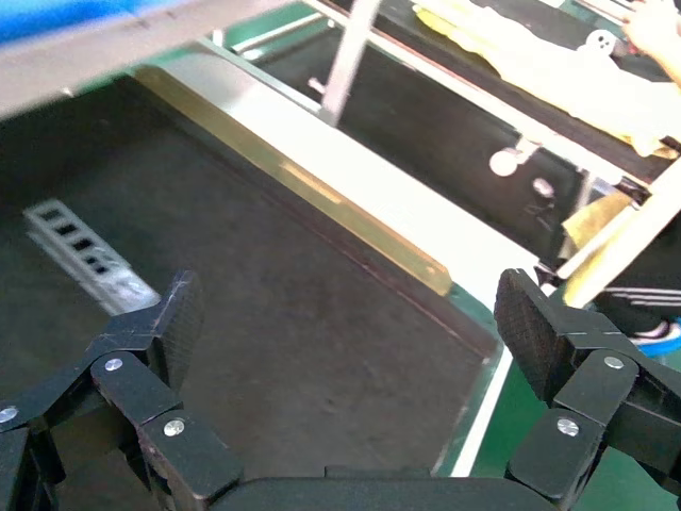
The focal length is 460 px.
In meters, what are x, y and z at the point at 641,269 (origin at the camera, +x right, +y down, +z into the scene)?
(0.633, 0.030, 0.997)

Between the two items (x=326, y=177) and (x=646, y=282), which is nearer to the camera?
(x=326, y=177)

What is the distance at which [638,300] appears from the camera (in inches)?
39.22

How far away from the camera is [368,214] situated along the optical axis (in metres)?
0.51

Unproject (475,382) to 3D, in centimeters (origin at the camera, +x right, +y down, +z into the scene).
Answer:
(12.4, 11.8, 43.1)

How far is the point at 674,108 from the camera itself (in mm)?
880

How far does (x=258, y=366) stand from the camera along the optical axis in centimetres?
35.5

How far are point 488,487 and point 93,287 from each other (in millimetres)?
348

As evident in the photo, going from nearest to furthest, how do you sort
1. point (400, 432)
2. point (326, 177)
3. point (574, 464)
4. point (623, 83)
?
point (574, 464) < point (400, 432) < point (326, 177) < point (623, 83)

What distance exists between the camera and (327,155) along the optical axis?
57.4cm

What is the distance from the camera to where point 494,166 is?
1.42 meters

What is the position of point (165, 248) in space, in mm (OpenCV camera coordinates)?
(-149, -6, 388)

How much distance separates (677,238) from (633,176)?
0.20m

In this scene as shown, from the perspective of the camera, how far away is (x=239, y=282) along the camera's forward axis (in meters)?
0.39

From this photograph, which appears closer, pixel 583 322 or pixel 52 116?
pixel 583 322

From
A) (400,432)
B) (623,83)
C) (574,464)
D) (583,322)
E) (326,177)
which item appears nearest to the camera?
(574,464)

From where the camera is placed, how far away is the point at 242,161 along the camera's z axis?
0.49 meters

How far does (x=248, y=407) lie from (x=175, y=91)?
1.212 feet

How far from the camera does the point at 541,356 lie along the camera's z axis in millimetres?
129

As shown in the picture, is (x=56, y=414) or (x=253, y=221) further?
(x=253, y=221)

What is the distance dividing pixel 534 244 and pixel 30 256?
4.036 feet

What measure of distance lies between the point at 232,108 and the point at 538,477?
545 millimetres

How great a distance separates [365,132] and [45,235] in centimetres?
102.0
